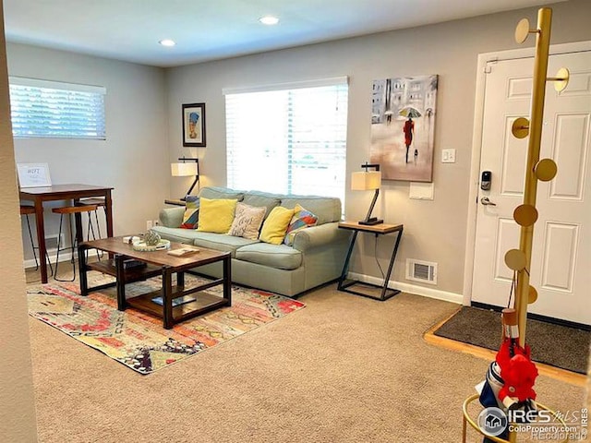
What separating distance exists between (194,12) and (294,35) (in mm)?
1048

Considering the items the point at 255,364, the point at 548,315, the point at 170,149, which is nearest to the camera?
the point at 255,364

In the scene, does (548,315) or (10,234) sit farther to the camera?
(548,315)

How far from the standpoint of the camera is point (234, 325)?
3336mm

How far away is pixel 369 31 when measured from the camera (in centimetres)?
409

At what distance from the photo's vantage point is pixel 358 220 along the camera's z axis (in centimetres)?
445

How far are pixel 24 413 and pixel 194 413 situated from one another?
116 centimetres

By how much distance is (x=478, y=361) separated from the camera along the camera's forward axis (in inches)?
111

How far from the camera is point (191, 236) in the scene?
15.0 ft

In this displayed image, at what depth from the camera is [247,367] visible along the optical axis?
2703mm

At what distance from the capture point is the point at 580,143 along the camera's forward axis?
10.6 feet

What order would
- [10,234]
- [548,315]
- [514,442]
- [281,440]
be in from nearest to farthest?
1. [10,234]
2. [514,442]
3. [281,440]
4. [548,315]

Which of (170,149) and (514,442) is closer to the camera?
(514,442)

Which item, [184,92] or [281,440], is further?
[184,92]

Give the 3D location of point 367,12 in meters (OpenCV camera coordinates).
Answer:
(0.57, -1.66, 3.52)

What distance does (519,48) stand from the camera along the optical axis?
11.2 feet

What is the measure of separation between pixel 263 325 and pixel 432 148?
2113 mm

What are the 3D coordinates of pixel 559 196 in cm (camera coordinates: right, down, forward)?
(198, -19, 334)

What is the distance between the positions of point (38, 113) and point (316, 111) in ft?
10.0

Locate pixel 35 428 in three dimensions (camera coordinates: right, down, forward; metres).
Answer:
(-0.71, 0.56, 1.21)

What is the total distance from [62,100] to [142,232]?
1.92 m

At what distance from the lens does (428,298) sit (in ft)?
13.3

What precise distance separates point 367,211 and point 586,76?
6.75ft
